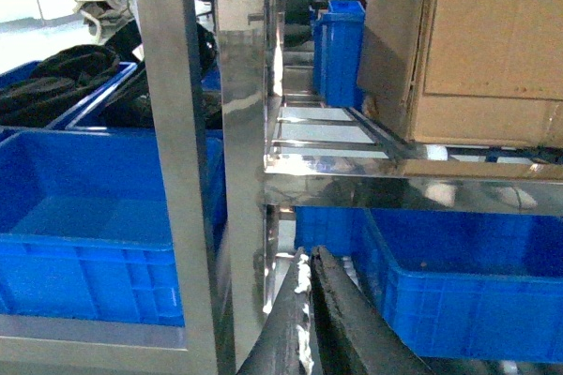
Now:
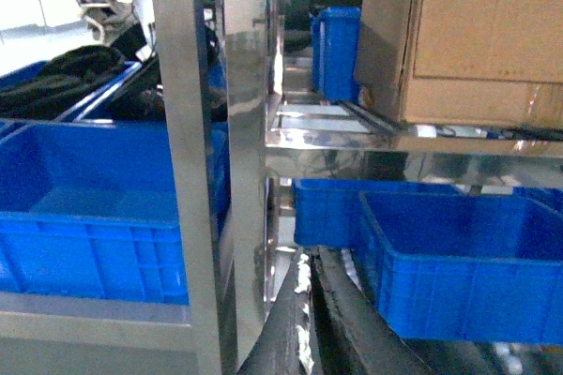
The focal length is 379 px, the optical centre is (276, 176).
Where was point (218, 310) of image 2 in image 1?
[215, 335]
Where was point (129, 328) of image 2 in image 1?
[122, 352]
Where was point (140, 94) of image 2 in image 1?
[135, 99]
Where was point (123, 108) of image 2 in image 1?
[117, 114]
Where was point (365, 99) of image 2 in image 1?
[369, 110]
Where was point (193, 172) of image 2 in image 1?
[187, 197]
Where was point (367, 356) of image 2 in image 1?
on the gripper
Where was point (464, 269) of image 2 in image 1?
[471, 287]
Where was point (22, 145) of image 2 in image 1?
[11, 154]
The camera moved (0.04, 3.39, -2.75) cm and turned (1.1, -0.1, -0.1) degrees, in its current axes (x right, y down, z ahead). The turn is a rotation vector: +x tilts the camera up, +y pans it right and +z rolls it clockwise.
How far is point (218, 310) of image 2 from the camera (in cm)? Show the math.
In image 1: (215, 335)
Lens distortion: small
With the camera's turn undone = (215, 335) rotated by (-1.1, 0.1, 0.1) degrees = (215, 343)
Parallax in y = 343 - 310 = 33 px
Pixels from centre = 343 - 176 = 167 px
Depth = (focal length * move down - pixels from centre * move ahead) / parallax = (379 * 3.39 - 167 * (-2.75)) / 33 = (1284.81 - (-459.25)) / 33 = 1744.06 / 33 = 52.9 cm
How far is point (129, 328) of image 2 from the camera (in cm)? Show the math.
In image 1: (122, 352)
Lens distortion: small
With the camera's turn undone = (122, 352) rotated by (-1.1, 0.1, 0.1) degrees = (121, 361)
Parallax in y = 361 - 328 = 33 px
Pixels from centre = 361 - 176 = 185 px
Depth = (focal length * move down - pixels from centre * move ahead) / parallax = (379 * 3.39 - 185 * (-2.75)) / 33 = (1284.81 - (-508.75)) / 33 = 1793.56 / 33 = 54.4 cm
